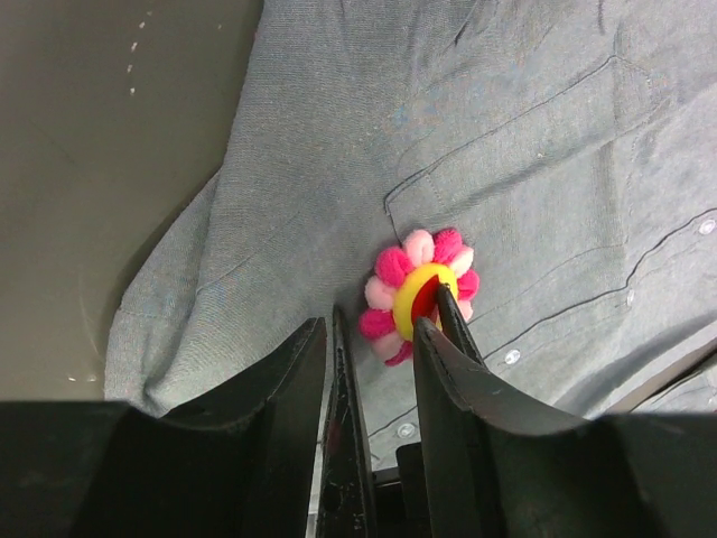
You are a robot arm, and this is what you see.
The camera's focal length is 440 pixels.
Held up as a printed transparency and seen from its reverse side, which side of the round plush flower brooch would the chest pocket be on, right or left?
Left.
If a divider were set up midway between the chest pocket and the round plush flower brooch, which compartment would the chest pocket end up in, from the camera's view: left or right?
Right.
